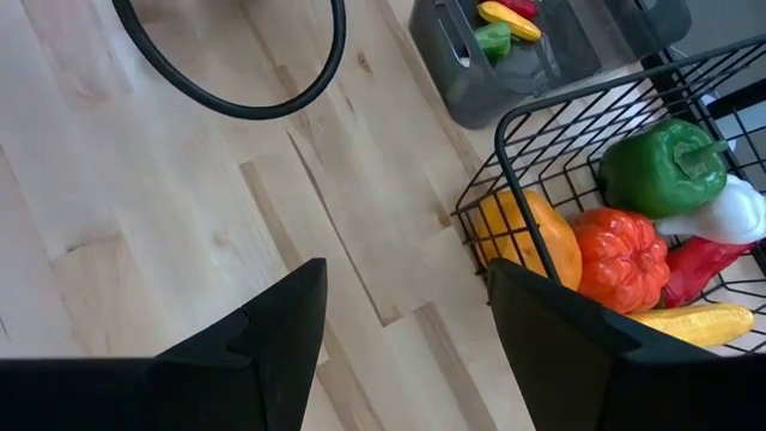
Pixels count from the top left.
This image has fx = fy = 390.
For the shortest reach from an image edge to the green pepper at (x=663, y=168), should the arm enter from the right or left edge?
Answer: right
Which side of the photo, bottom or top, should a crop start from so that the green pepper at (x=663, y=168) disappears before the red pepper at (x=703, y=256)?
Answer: top
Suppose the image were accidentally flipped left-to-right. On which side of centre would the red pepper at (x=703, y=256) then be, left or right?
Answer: left
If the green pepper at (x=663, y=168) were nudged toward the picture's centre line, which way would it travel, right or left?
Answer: left
